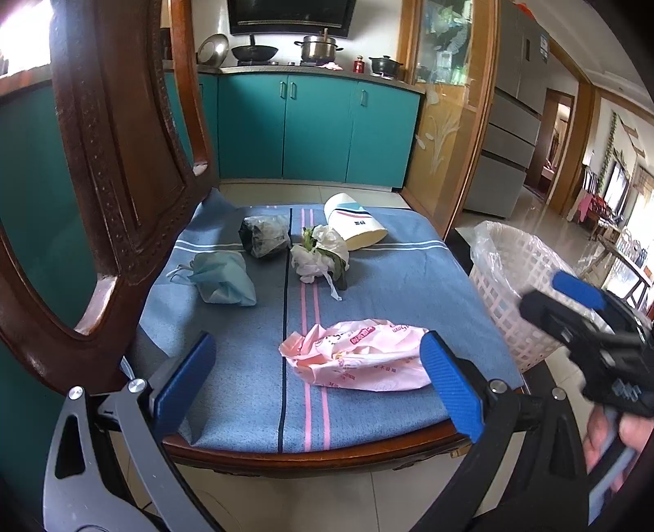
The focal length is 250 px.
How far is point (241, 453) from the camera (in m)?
0.150
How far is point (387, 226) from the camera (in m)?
0.413
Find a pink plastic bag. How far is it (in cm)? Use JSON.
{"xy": [360, 360], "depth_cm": 16.7}
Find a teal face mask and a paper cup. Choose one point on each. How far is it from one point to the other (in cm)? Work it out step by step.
Teal face mask: pixel (225, 278), depth ≈ 24.3 cm
Paper cup: pixel (354, 227), depth ≈ 35.2 cm
Gap across the image ≈ 16.0 cm
Depth gap = 35.2 − 24.3 = 10.9 cm
Distance = √(gap across the image² + depth gap²) = √(16.0² + 10.9²) = 19.4 cm
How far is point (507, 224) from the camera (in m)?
1.645
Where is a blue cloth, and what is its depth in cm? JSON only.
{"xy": [388, 295], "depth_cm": 29.9}
